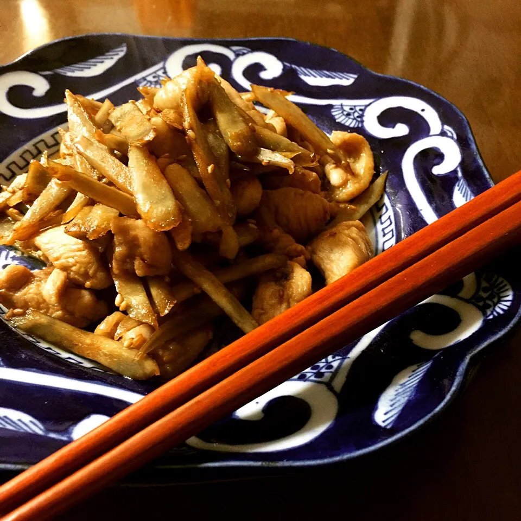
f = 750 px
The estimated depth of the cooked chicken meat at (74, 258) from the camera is 29 centimeters.
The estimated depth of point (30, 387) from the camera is 27 centimeters.
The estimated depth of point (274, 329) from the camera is 25 centimeters.
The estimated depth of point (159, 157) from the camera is 29 centimeters.
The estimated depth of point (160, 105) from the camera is 31 centimeters.
